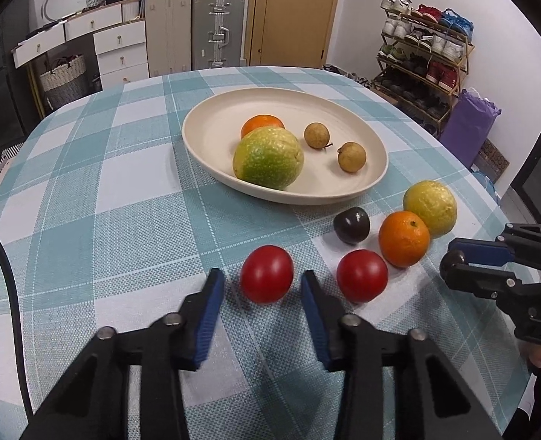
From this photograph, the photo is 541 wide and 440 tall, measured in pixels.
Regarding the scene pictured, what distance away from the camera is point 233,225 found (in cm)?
18.7

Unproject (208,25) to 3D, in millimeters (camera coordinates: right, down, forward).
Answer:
(-416, -1357, 1149)

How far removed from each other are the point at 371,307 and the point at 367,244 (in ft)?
0.185

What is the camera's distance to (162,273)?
152 millimetres

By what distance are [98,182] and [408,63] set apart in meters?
2.082

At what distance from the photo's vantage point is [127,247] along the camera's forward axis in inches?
6.27

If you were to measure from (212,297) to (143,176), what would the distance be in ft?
0.558

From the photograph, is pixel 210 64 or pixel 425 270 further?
pixel 210 64

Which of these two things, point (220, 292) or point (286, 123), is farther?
point (286, 123)

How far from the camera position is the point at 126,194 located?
192 millimetres

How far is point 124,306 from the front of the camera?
13.0 centimetres

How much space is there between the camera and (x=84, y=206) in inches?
6.91

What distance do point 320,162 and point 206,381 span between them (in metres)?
0.231

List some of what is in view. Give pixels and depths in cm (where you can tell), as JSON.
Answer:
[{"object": "cream plate", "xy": [193, 145]}, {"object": "yellow fruit", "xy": [430, 208], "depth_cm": 17.0}, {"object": "dark plum", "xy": [352, 226], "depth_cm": 17.5}, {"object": "shoe rack", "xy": [423, 73], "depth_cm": 123.1}, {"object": "green-yellow fruit", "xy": [267, 158], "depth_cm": 17.1}]

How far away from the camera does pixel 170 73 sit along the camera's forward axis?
1354 mm

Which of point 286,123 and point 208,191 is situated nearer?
point 208,191

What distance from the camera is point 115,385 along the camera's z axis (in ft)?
0.151

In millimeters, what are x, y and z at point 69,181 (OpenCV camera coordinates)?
(-234, -44, 192)
